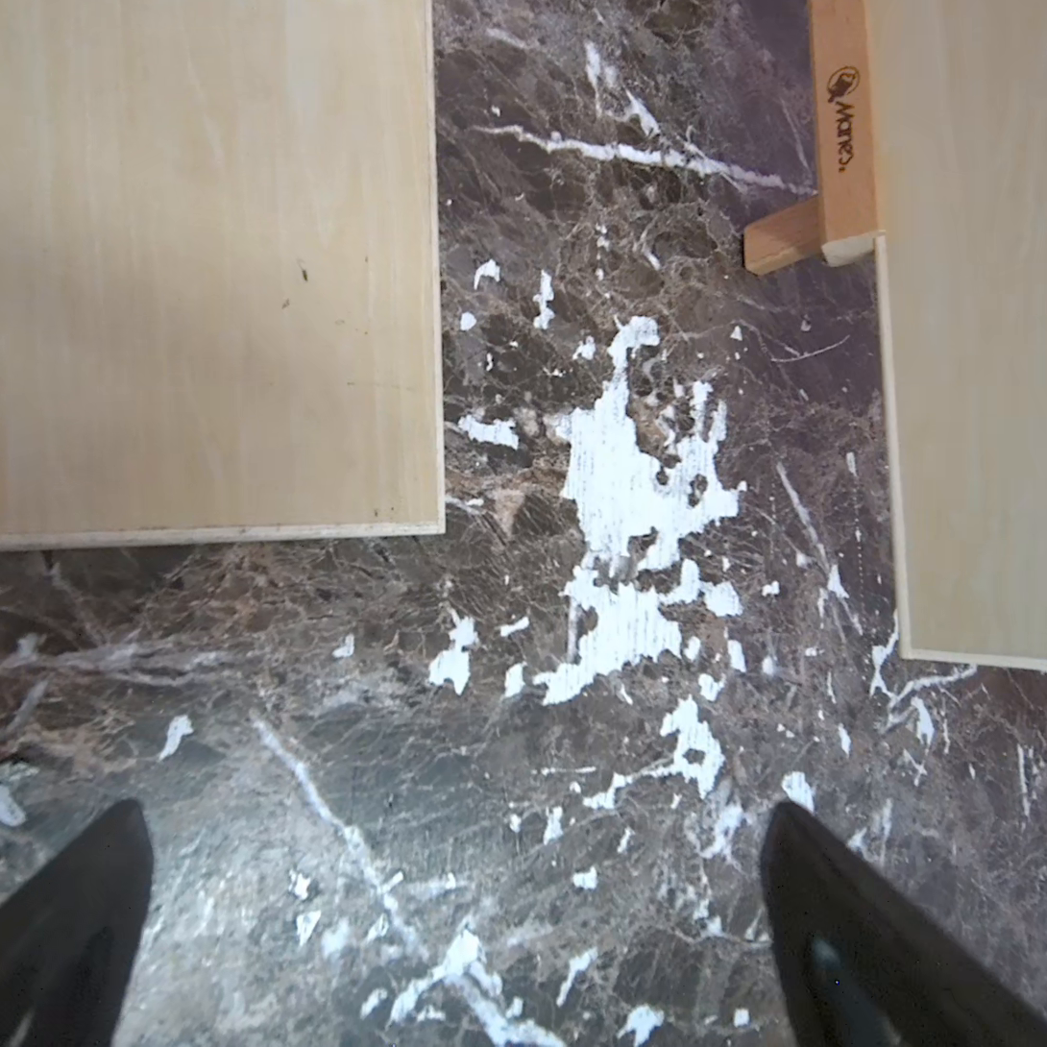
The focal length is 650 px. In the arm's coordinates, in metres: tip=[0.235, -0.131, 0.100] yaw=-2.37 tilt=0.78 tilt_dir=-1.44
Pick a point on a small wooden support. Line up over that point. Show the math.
Small wooden support: at (842, 212)
Going straight down, the gripper lands at: (279, 709)
Offset right in the picture ≈ 0.201 m
Offset up in the picture ≈ 0.163 m
Picture right, in the arm's axes = (cos(yaw), sin(yaw)) = (cos(-2.37), sin(-2.37)) = (-0.717, -0.697)
Picture up, in the arm's axes = (-sin(yaw), cos(yaw)) = (0.697, -0.717)
Move = offset right · picture right + offset up · picture up = 0.201 · (-0.717, -0.697) + 0.163 · (0.697, -0.717) = (-0.031, -0.257) m
Target = tip + move = (0.235, -0.131) + (-0.031, -0.257) = (0.204, -0.388) m
Length of the move = √((-0.031)² + (-0.257)²) = 0.259 m
Lined up before the move (within 0.02 m)? 0.259 ≥ 0.02, so no
